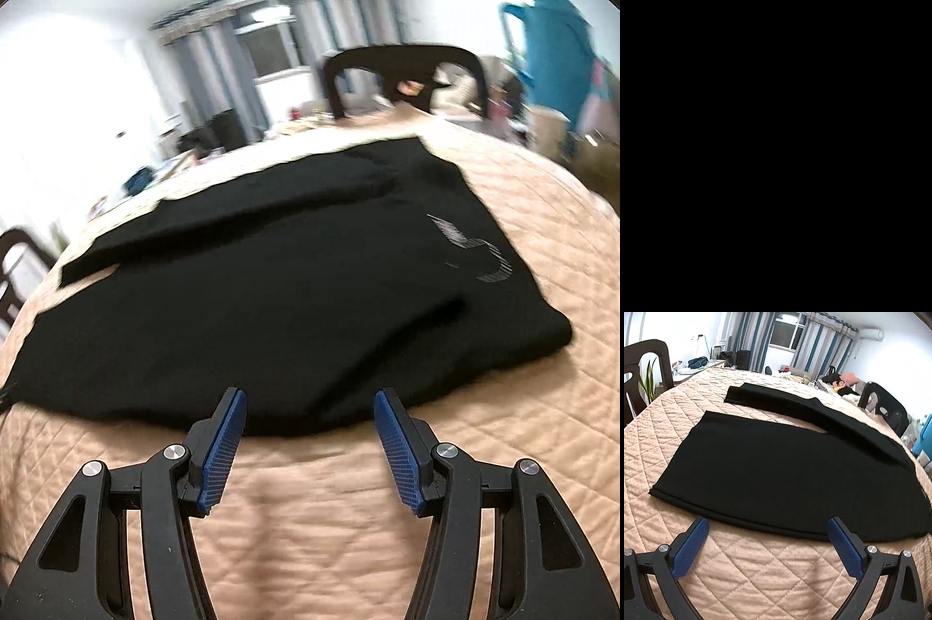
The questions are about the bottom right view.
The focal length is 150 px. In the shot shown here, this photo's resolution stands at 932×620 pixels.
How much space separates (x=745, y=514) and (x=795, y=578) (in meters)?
0.073

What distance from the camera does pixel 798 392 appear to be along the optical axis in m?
0.420

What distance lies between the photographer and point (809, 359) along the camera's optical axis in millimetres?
3186

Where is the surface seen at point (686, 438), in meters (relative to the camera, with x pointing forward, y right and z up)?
(0.162, -0.119, 0.037)

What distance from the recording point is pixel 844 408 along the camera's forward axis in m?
0.473

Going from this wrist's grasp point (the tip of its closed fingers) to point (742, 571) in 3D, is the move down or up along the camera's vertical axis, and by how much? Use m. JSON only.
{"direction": "down", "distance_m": 0.040}

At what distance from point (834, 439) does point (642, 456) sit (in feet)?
1.024

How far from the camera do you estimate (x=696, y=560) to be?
84 mm

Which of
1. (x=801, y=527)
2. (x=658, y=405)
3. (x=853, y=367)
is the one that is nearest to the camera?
(x=801, y=527)

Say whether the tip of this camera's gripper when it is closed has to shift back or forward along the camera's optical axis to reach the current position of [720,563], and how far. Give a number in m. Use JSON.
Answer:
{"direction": "back", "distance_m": 0.038}

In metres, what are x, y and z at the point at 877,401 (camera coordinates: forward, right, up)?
(0.608, 0.550, 0.360)

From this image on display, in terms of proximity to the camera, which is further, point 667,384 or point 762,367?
point 762,367

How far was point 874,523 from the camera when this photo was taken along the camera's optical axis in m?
0.152

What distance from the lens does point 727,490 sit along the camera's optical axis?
132 millimetres

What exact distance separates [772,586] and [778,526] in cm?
5.5

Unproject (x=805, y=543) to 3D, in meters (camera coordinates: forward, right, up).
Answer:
(0.122, 0.027, -0.072)

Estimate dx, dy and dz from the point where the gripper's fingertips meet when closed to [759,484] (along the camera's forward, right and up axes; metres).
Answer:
(0.019, -0.009, 0.024)

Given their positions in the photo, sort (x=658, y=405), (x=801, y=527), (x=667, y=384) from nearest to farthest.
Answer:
1. (x=801, y=527)
2. (x=658, y=405)
3. (x=667, y=384)

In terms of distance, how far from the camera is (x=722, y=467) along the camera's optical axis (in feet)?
0.488

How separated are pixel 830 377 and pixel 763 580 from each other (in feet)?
11.967

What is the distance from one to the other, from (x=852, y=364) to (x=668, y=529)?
4.593 meters

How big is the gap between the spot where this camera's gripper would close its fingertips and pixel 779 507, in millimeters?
15

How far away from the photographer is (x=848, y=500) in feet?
0.548

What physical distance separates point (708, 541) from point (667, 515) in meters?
0.046

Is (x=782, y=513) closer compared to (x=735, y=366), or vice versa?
(x=782, y=513)

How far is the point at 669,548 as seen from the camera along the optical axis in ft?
0.186

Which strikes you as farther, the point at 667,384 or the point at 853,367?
the point at 853,367
